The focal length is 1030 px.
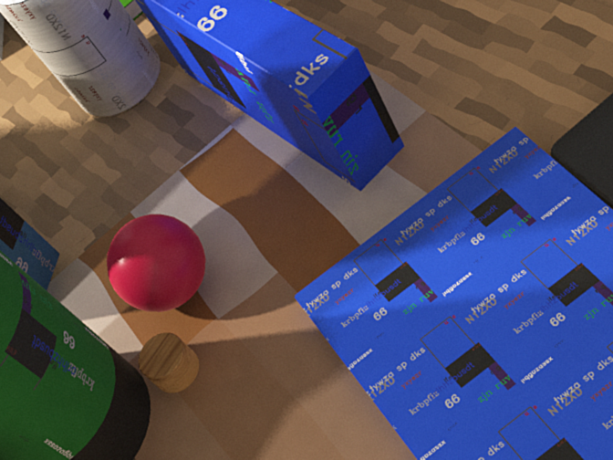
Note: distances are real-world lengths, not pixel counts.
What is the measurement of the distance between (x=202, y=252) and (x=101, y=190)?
13.0 centimetres

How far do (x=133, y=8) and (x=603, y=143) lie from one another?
378 mm

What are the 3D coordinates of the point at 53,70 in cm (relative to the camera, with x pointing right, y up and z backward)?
(-16.9, 10.7, -68.6)

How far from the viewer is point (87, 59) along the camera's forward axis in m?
0.670

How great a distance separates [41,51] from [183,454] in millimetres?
284

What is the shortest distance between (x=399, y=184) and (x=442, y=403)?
0.482ft

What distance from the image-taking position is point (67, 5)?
0.638m

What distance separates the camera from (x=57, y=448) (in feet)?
1.698

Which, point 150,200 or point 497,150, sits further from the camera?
point 150,200

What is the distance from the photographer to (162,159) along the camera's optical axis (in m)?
0.679

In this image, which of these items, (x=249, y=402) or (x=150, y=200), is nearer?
(x=249, y=402)

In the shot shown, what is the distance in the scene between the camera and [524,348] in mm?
501

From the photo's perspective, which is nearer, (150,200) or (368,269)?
(368,269)

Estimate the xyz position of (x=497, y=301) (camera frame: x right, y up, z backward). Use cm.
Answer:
(9.7, -3.6, -52.0)

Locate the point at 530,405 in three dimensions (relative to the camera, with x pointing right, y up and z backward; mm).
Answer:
(106, -83, -484)

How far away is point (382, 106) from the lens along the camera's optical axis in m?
0.578

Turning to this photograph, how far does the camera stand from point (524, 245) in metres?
0.532

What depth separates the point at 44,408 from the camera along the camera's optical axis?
49.7 cm

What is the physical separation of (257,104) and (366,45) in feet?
0.296

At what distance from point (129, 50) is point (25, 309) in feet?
0.861

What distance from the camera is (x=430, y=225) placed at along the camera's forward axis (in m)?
0.559
